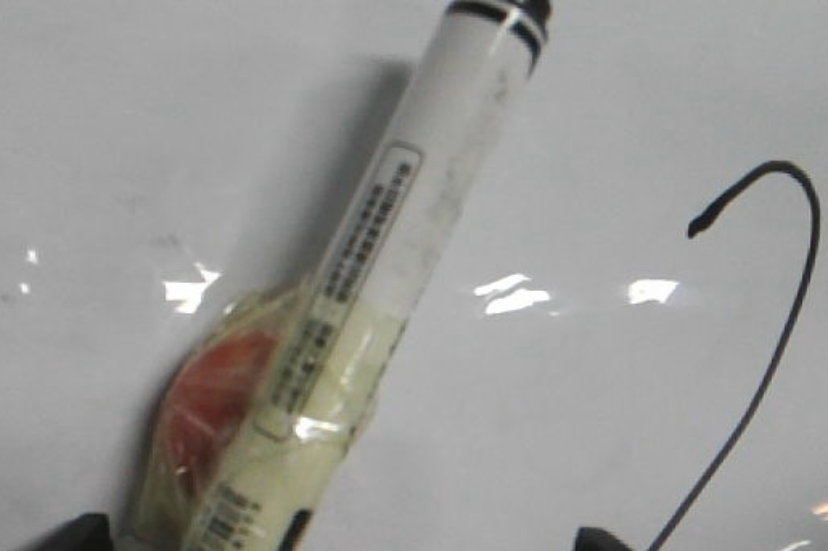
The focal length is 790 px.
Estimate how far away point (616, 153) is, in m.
0.140
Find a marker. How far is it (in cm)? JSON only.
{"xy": [357, 304], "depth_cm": 10.1}
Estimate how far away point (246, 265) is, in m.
0.118
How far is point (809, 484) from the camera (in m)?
0.184
